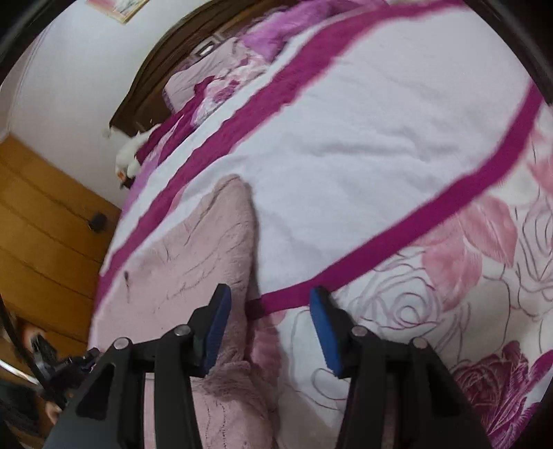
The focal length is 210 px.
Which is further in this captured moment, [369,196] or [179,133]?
[179,133]

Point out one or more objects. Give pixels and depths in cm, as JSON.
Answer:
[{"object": "cloth", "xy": [194, 256], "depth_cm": 18.6}]

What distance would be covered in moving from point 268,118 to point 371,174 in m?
0.159

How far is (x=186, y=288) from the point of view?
0.171 meters

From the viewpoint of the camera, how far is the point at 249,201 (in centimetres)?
16.6

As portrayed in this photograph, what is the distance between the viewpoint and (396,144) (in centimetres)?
10.0

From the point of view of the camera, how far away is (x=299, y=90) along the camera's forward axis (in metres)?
0.202

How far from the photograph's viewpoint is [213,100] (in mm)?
551

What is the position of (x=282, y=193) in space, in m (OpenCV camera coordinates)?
(0.011, -0.030, 0.150)

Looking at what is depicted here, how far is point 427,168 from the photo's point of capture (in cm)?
8.4

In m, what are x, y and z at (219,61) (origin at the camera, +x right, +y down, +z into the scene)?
(-0.362, -1.322, 1.173)

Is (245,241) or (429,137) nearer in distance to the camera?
(429,137)

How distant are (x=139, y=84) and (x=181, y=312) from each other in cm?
211.9

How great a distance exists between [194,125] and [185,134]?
41 millimetres

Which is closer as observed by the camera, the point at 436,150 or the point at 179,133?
the point at 436,150

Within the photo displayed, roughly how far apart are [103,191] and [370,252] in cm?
294.3

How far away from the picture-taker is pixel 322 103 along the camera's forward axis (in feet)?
0.529

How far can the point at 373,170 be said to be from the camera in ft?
0.353
